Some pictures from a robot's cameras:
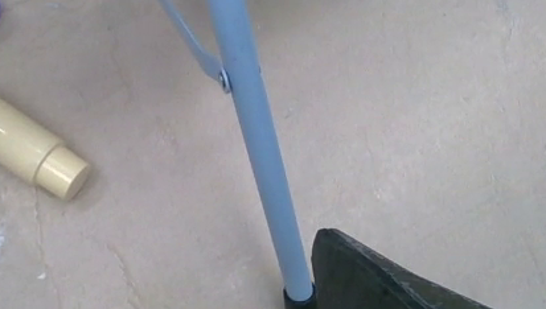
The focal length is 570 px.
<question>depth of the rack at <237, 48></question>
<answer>20.7 cm</answer>
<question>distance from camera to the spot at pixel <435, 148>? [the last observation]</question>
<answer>35.3 cm</answer>
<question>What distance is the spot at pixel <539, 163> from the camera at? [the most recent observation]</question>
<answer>35.7 cm</answer>
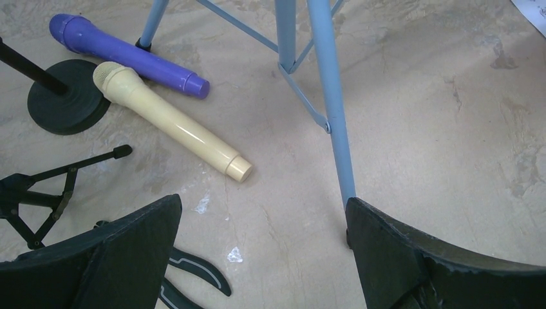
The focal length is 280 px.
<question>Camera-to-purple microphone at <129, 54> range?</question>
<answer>36.1 cm</answer>
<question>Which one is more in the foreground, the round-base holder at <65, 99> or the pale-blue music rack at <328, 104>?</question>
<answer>the pale-blue music rack</answer>
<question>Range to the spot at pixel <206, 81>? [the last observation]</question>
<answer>35.8 cm</answer>
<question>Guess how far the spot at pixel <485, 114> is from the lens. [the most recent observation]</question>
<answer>34.2 cm</answer>
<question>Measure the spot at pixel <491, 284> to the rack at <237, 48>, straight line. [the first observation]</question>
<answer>21.2 cm</answer>
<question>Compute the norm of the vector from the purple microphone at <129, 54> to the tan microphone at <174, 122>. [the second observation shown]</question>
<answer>12.4 cm</answer>
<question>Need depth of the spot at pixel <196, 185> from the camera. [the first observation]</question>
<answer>33.2 cm</answer>
